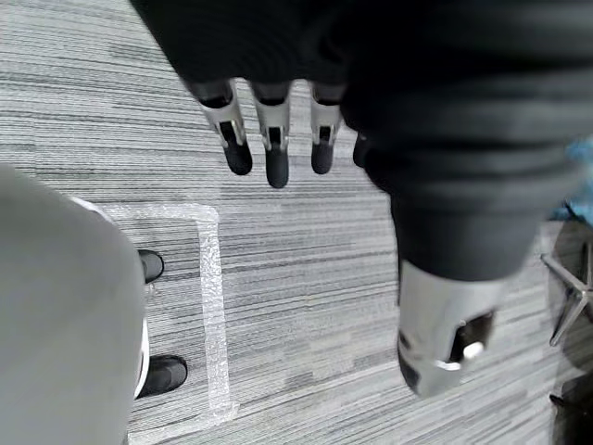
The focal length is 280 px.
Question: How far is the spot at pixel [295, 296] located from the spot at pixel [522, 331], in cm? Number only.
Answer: 86.2

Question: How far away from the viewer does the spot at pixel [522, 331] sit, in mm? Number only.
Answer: 956

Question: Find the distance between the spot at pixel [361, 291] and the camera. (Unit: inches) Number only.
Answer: 27.1

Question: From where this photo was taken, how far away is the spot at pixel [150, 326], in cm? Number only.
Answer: 50.7

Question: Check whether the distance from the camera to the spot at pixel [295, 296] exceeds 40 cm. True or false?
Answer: true

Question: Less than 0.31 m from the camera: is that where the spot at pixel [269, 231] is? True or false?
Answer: false

